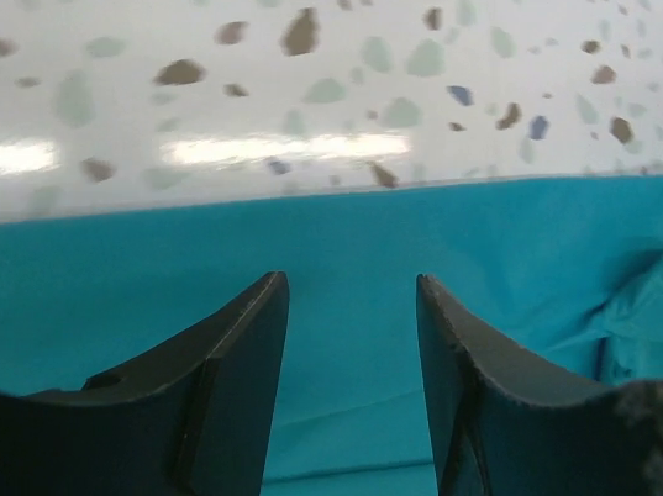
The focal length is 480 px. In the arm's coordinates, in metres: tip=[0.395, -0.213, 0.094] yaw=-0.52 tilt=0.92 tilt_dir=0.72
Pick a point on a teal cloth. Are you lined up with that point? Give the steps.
Teal cloth: pixel (77, 295)
Spot straight below the gripper: (291, 259)
Offset right in the image ≈ -0.084 m
Offset up in the image ≈ -0.011 m
Image right, in the arm's axes = (cos(yaw), sin(yaw)) = (cos(-0.52), sin(-0.52)) = (0.868, -0.497)
Image up, in the arm's axes = (-sin(yaw), cos(yaw)) = (0.497, 0.868)
Move = offset right × image right + offset up × image up = -0.084 × (0.868, -0.497) + (-0.011) × (0.497, 0.868) = (-0.078, 0.032) m
New position = tip + move = (0.395, -0.213) + (-0.078, 0.032) = (0.317, -0.181) m
Length of the move = √((-0.078)² + 0.032²) = 0.084 m
Lined up (within 0.02 m)? 0.084 ≥ 0.02, so no
